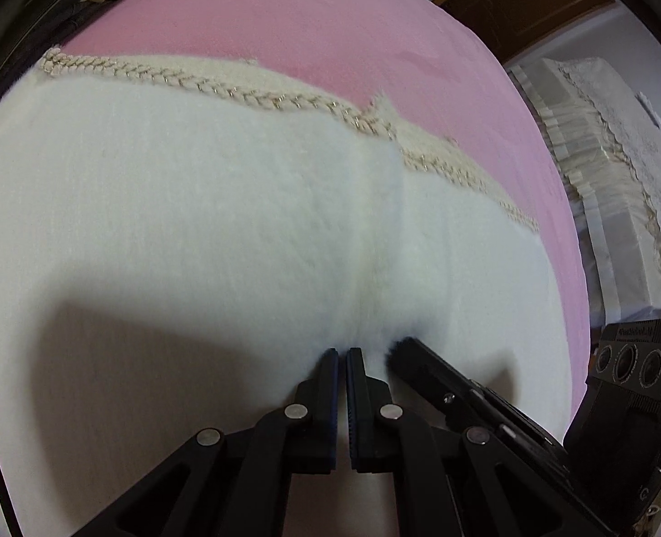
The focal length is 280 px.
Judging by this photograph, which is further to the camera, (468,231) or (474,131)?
(474,131)

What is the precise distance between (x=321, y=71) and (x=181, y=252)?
0.185 m

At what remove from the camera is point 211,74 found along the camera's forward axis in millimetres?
130

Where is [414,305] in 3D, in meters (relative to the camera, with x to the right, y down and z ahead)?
(0.047, 0.020, 0.150)

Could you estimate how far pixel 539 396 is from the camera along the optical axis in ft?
0.703

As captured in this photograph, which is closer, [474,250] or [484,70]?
[474,250]

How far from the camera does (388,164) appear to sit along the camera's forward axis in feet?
0.573

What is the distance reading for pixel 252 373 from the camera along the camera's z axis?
10.7 centimetres

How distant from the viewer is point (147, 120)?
0.106 metres

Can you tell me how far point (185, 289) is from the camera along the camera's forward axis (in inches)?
3.99

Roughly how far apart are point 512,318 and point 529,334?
1.66 inches

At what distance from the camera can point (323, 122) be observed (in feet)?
0.525

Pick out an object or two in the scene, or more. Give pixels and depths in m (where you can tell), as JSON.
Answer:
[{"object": "pink bedspread", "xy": [315, 32]}, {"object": "fluffy white garment", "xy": [201, 232], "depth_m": 0.110}]

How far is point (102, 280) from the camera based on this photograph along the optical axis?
8.5cm

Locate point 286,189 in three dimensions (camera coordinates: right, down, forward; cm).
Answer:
(-2.2, -3.9, 13.4)

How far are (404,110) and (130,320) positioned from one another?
0.260 m

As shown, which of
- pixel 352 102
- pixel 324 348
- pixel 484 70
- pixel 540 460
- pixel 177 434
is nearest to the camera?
pixel 540 460

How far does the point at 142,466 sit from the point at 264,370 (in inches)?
2.83
